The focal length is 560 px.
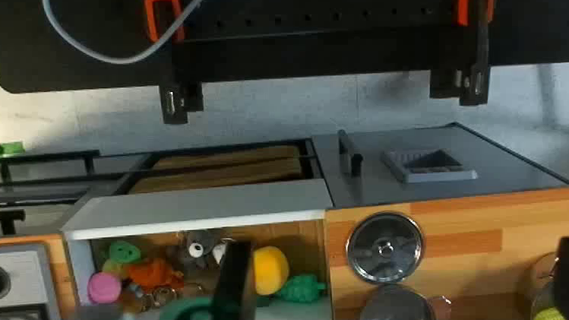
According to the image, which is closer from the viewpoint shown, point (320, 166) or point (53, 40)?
point (53, 40)

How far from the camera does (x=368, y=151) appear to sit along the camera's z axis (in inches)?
42.95

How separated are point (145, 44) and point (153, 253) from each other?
373 mm

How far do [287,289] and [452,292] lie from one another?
235 millimetres

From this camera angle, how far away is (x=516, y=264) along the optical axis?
0.704m

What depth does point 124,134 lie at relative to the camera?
1328 mm

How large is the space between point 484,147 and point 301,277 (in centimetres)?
45.5

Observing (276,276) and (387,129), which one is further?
(387,129)

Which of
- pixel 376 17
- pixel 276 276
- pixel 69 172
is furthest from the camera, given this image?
pixel 69 172

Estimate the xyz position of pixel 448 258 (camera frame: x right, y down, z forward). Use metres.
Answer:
(0.212, 0.127, 0.703)

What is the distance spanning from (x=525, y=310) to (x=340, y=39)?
45.7 cm

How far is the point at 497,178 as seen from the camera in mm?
787

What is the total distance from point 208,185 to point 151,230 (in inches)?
8.76

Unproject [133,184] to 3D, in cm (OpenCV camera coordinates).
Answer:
(-28.1, 4.7, 105.9)

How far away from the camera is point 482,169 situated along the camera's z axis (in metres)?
0.851

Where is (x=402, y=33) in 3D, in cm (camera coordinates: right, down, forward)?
(10.7, -11.5, 51.2)

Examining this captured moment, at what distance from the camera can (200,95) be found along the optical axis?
0.557 m

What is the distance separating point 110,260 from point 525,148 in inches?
38.06

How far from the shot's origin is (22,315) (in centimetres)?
72.4

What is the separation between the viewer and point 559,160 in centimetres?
129.6

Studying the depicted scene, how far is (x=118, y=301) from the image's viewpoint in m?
0.803

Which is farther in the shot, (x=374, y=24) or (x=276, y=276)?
(x=276, y=276)

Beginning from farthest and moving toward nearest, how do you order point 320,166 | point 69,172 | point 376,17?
1. point 69,172
2. point 320,166
3. point 376,17
